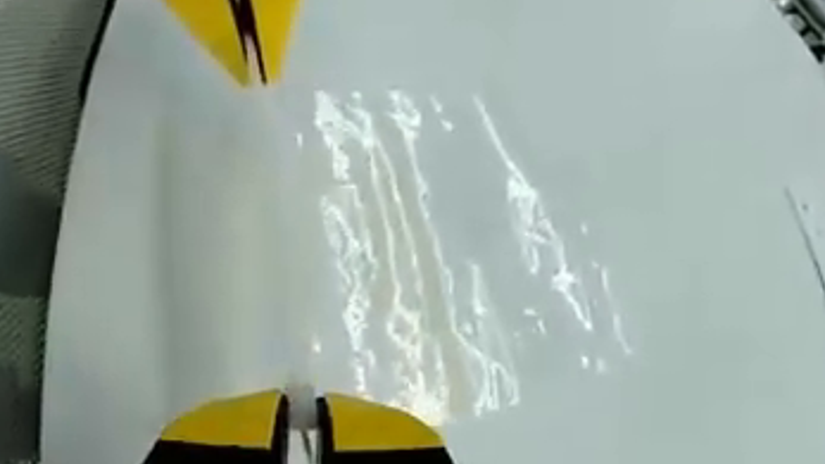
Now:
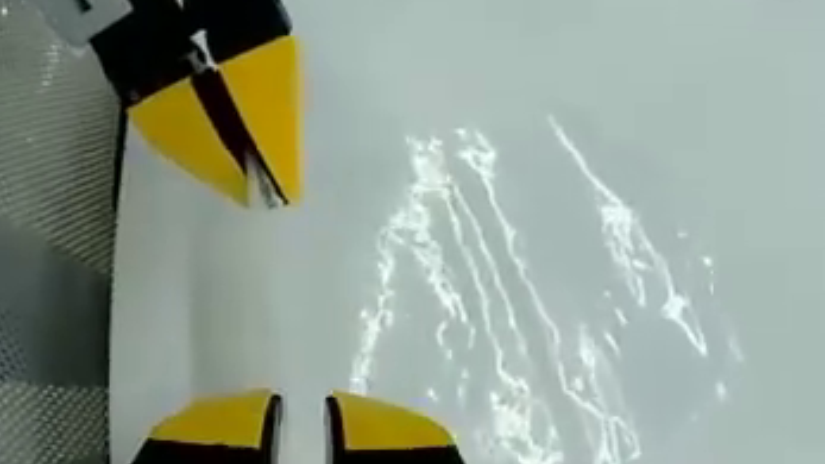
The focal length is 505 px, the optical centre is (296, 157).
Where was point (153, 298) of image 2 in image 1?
[98, 191]
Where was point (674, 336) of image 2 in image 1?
[561, 307]
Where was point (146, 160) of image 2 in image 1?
[109, 71]
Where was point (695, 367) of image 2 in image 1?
[578, 339]
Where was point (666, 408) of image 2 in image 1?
[546, 369]
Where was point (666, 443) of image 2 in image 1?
[543, 401]
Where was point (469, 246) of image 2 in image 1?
[383, 191]
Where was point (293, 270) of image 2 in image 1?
[226, 184]
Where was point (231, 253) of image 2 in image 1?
[174, 161]
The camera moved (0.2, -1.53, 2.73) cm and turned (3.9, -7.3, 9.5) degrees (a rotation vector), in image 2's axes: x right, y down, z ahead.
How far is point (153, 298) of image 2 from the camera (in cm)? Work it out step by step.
In image 1: (98, 191)
Lens distortion: too large to triangulate
Depth: about 19.3 cm
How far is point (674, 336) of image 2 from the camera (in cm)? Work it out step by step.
In image 1: (561, 307)
Lens distortion: too large to triangulate
Depth: about 16.7 cm
